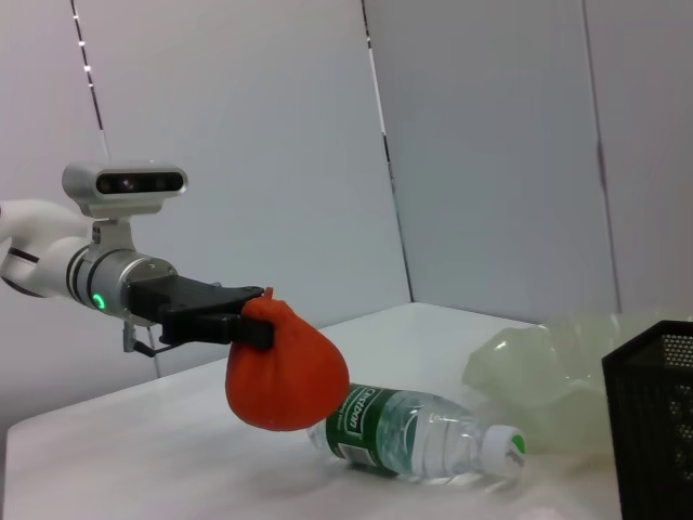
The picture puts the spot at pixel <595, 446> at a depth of 47 cm.
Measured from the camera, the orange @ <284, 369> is 43 cm away.
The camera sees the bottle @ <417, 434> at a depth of 46 cm.
